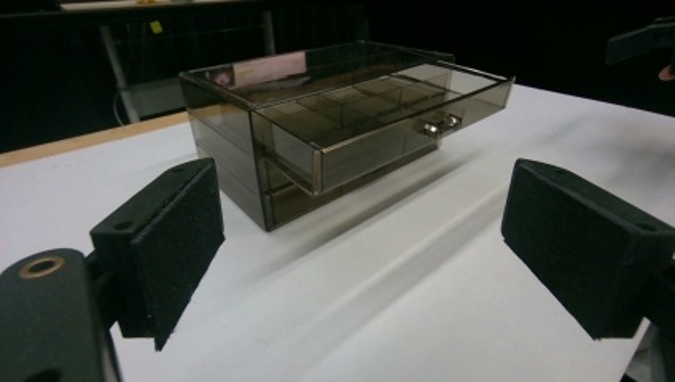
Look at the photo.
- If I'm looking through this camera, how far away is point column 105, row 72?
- Point column 105, row 72 sits about 1572 millimeters away.
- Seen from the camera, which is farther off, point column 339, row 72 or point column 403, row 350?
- That's point column 339, row 72.
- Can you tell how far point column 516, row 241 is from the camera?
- 80 millimeters.
